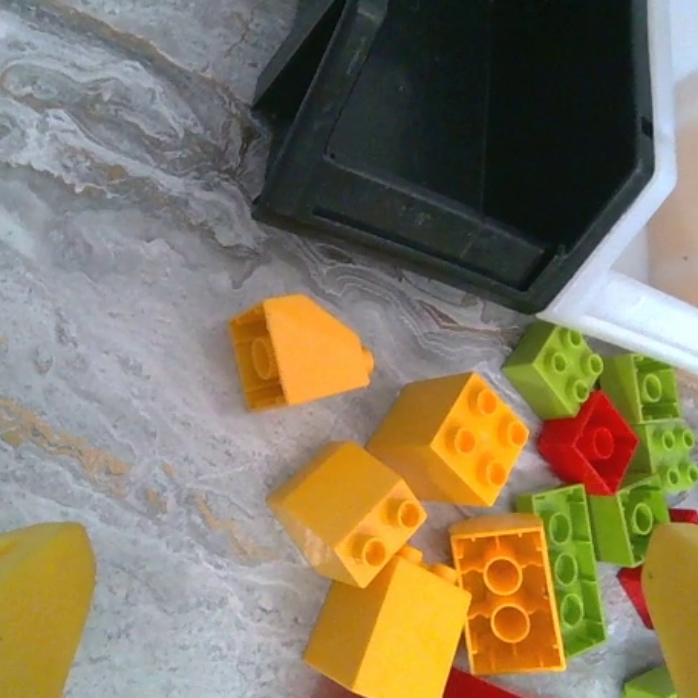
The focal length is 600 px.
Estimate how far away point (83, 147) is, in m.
0.184
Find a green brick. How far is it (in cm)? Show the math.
Position in the image: (561, 507)
Edges: (547, 491), (599, 644)
Span in pixels = √((599 − 547)² + (644 − 491)²) = 162 px
Real span ≈ 6.4 cm
Distance = focal length × real span ÷ span in pixels = 600 × 6.4 ÷ 162 = 23.7 cm
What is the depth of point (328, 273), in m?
0.221
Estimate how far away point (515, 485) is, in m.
0.250
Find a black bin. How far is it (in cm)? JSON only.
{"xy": [455, 107], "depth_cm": 27.0}
